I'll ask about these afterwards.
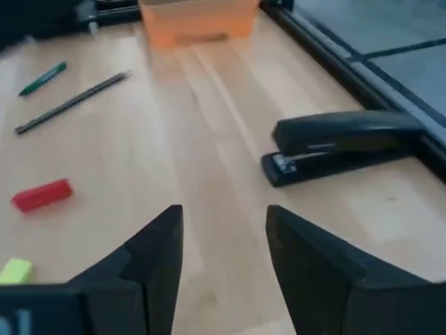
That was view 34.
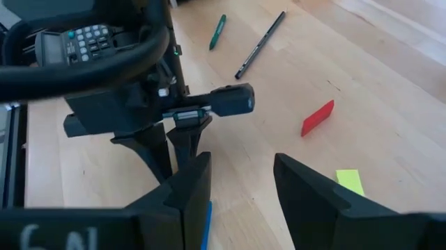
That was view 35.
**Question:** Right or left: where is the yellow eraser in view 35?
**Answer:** right

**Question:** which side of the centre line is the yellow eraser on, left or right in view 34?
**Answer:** left

